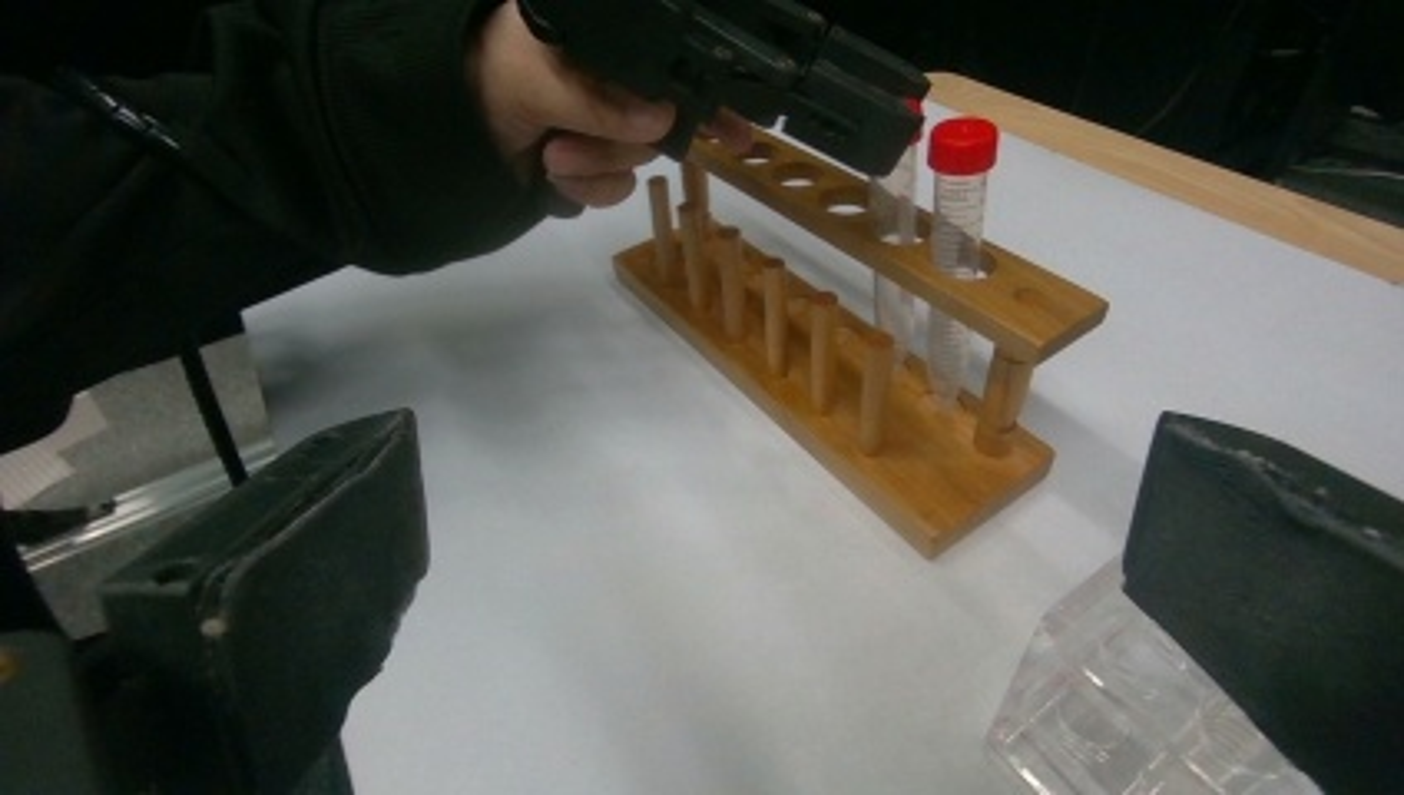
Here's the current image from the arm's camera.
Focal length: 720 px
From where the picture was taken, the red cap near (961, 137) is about 0.223 m away.
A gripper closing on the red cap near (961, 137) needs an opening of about 0.019 m.
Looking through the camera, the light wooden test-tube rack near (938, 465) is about 0.277 m away.
